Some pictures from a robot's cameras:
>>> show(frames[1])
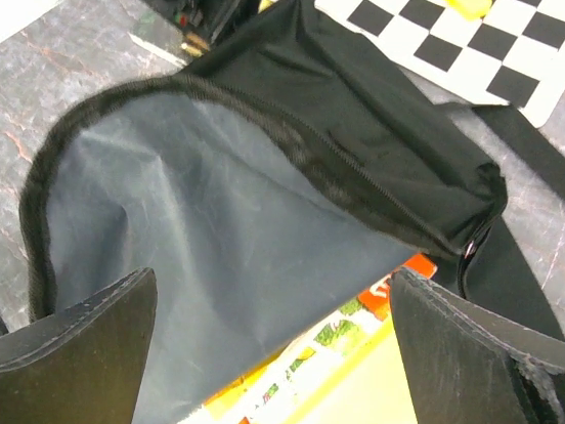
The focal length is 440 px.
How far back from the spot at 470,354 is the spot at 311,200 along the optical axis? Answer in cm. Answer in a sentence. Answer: The spot at 311,200 is more remote from the camera than the spot at 470,354 by 13.8 cm.
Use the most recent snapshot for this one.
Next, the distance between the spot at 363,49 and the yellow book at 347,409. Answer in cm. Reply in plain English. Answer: Straight-line distance, the spot at 363,49 to the yellow book at 347,409: 26.9 cm.
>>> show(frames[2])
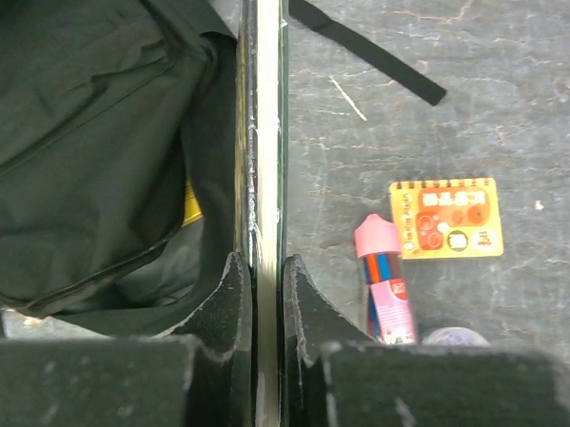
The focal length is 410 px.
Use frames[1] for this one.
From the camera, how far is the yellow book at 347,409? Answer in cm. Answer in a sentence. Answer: Looking through the camera, the yellow book at 347,409 is about 28.8 cm away.
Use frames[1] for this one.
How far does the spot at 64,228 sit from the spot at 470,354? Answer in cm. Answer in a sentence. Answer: Going straight from the spot at 470,354 to the spot at 64,228 covers 17.7 cm.
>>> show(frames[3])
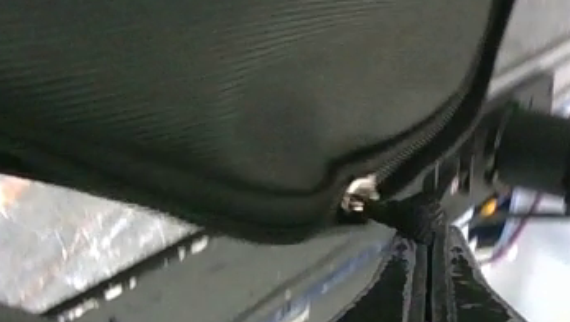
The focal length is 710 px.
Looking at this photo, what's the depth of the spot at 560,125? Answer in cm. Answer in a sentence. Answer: Measured from the camera, the spot at 560,125 is 46.5 cm away.
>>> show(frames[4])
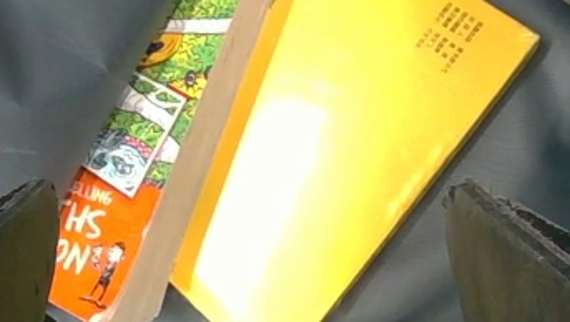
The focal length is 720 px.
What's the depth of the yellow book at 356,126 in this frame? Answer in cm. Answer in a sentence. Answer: From the viewpoint of this photo, the yellow book at 356,126 is 25.2 cm away.
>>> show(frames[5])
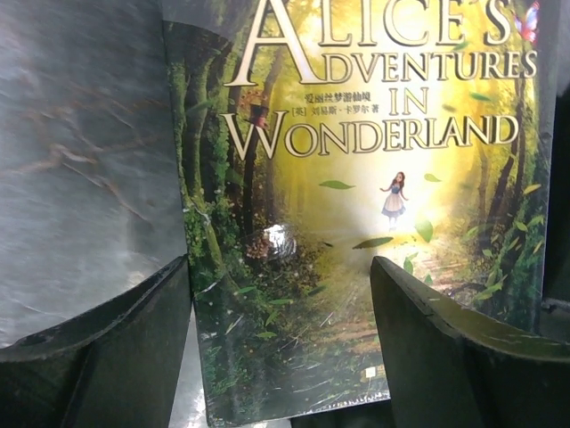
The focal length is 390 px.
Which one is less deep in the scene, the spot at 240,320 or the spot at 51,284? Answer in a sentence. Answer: Looking at the spot at 240,320 and the spot at 51,284, the camera sits closer to the spot at 240,320.
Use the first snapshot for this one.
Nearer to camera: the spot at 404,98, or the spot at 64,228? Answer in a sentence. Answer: Looking at the spot at 404,98 and the spot at 64,228, the camera sits closer to the spot at 64,228.
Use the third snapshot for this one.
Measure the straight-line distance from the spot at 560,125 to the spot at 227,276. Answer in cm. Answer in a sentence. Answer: The distance from the spot at 560,125 to the spot at 227,276 is 26.7 cm.
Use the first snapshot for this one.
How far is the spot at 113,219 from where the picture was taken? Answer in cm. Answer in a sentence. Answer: The spot at 113,219 has a depth from the camera of 22.3 cm.
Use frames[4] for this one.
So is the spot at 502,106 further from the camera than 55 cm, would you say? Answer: no
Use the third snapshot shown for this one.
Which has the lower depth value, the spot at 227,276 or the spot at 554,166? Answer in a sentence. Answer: Between the spot at 554,166 and the spot at 227,276, the nearer to the camera turns out to be the spot at 227,276.
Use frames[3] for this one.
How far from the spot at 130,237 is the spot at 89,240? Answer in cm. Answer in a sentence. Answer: The actual distance between the spot at 89,240 and the spot at 130,237 is close to 1.7 cm.
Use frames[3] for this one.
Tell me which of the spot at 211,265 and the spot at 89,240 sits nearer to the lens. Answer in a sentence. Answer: Of the spot at 211,265 and the spot at 89,240, the one in front from the camera's view is the spot at 89,240.
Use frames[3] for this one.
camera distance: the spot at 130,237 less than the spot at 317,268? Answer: yes
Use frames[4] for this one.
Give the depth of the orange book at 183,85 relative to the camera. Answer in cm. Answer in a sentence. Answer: From the lens, the orange book at 183,85 is about 24.1 cm away.
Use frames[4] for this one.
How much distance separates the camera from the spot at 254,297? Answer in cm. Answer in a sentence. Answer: Along the camera's viewing axis, the spot at 254,297 is 25.5 cm out.
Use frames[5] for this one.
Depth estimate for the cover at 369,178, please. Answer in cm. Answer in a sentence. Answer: Along the camera's viewing axis, the cover at 369,178 is 14.2 cm out.
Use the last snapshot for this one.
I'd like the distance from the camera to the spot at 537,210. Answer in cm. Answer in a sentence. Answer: Relative to the camera, the spot at 537,210 sits at a depth of 15.9 cm.
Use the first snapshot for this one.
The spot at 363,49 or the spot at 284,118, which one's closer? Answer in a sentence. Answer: Between the spot at 284,118 and the spot at 363,49, the lens is nearest to the spot at 284,118.
